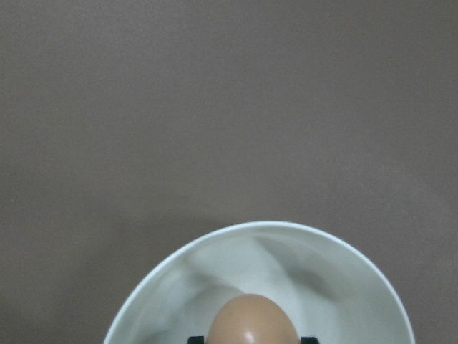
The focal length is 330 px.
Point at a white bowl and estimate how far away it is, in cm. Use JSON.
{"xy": [338, 299], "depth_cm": 15.4}
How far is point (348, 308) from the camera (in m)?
0.151
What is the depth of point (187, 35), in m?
0.164
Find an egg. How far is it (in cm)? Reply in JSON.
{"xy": [250, 319], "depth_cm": 13.4}
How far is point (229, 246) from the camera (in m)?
0.159
